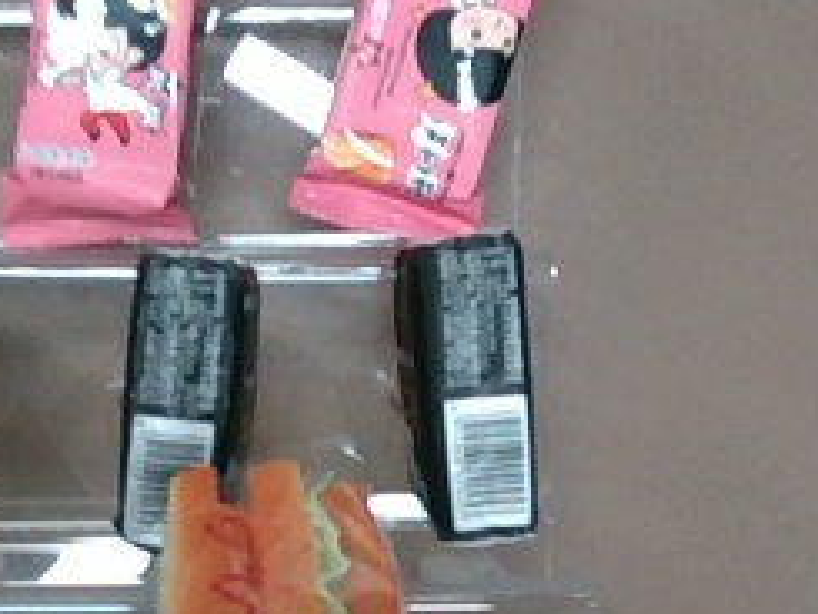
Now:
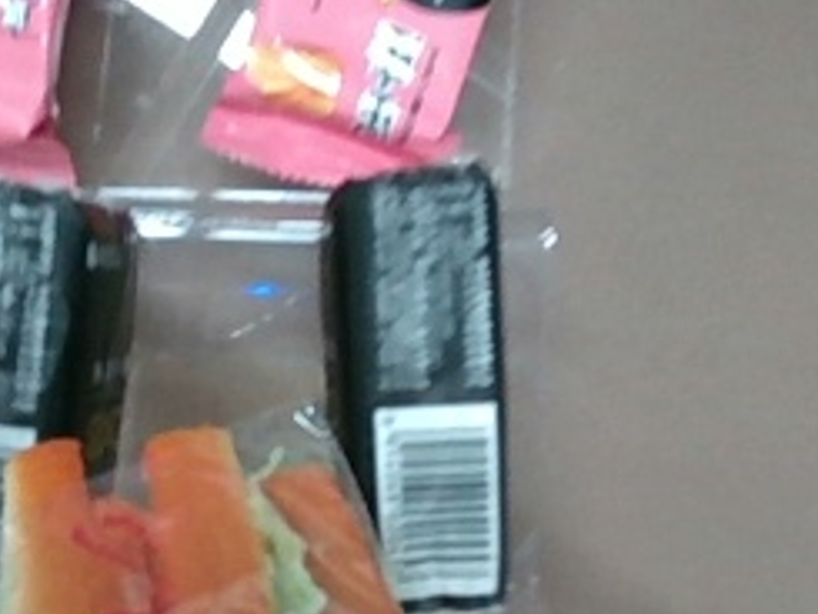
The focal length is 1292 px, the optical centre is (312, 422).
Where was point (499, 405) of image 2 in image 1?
[527, 394]
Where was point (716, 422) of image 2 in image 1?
[683, 401]
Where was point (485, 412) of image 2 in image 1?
[519, 400]
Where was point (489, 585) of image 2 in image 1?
[525, 519]
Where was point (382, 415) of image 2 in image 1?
[449, 405]
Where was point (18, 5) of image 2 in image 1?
[153, 110]
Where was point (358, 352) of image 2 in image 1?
[431, 362]
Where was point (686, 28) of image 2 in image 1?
[649, 95]
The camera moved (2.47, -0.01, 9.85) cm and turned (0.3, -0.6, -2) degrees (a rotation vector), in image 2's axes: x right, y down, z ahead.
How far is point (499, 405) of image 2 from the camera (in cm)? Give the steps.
In image 1: (527, 394)
Lens distortion: small
Corrected for the turn = (527, 394) rotated by (-0.3, 0.6, 2) degrees = (542, 408)
Disparity in x = 542 - 499 = 43 px
Pixels from centre = 542 - 312 = 230 px
Depth = (focal length * move right - pixels from centre * move ahead) / disparity = (1292 * 2.47 - 230 * 9.85) / 43 = (3191.24 - 2265.5) / 43 = 925.74 / 43 = 21.5 cm
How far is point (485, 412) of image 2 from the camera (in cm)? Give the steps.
In image 1: (519, 400)
Lens distortion: small
Corrected for the turn = (519, 400) rotated by (-0.3, 0.6, 2) degrees = (533, 414)
Disparity in x = 533 - 485 = 48 px
Pixels from centre = 533 - 312 = 221 px
Depth = (focal length * move right - pixels from centre * move ahead) / disparity = (1292 * 2.47 - 221 * 9.85) / 48 = (3191.24 - 2176.85) / 48 = 1014.39 / 48 = 21.1 cm
